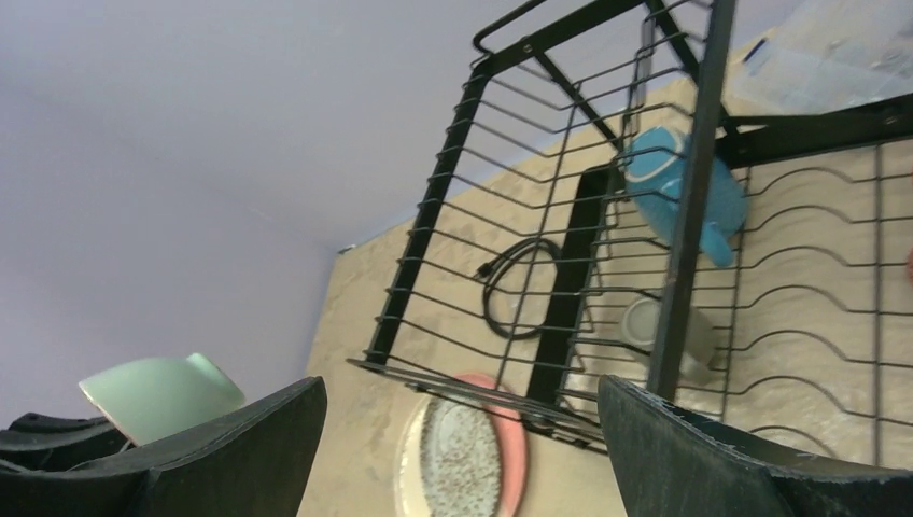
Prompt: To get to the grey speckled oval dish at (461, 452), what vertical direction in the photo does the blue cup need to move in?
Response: down

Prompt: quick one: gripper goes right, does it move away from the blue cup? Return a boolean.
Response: false

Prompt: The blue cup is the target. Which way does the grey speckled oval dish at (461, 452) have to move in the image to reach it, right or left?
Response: right

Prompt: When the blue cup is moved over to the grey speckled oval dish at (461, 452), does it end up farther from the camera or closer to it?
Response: farther

